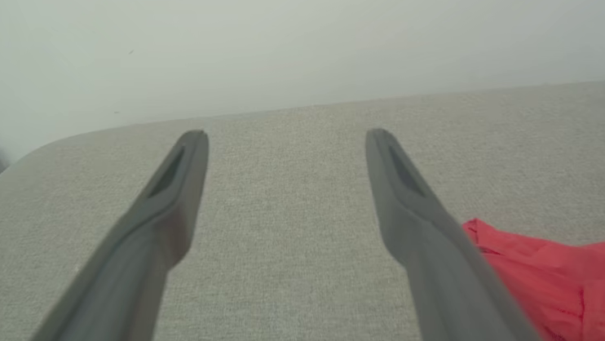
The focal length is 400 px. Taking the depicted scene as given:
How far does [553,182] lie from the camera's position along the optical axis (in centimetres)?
32.4

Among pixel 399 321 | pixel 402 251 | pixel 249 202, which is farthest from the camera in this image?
pixel 249 202

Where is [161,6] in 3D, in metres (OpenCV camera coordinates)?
(-0.238, -0.277, 0.647)

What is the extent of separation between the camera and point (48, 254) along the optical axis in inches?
13.11

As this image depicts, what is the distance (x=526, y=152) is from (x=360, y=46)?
38.4cm

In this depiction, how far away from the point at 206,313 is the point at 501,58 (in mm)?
651

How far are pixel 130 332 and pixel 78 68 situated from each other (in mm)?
791

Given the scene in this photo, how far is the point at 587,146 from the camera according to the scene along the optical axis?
14.12 inches

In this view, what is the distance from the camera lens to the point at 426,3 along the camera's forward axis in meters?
0.630

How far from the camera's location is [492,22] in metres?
0.645

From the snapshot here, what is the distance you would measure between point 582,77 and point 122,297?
85.0 cm

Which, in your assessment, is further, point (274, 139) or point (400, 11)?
point (400, 11)

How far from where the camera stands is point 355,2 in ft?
2.073

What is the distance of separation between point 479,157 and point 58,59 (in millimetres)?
728

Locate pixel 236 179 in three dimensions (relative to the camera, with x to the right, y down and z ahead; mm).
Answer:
(-62, 8, 384)

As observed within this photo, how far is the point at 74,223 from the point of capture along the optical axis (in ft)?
1.189

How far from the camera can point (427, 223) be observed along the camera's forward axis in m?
0.079

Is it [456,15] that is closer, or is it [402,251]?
[402,251]

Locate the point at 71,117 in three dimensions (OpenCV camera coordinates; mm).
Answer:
(-459, -105, 787)

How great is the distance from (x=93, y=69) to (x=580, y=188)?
2.484 feet

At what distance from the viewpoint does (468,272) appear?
6.9 centimetres

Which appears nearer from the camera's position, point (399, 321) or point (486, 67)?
point (399, 321)

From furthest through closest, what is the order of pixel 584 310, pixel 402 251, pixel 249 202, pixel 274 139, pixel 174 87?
pixel 174 87 → pixel 274 139 → pixel 249 202 → pixel 584 310 → pixel 402 251
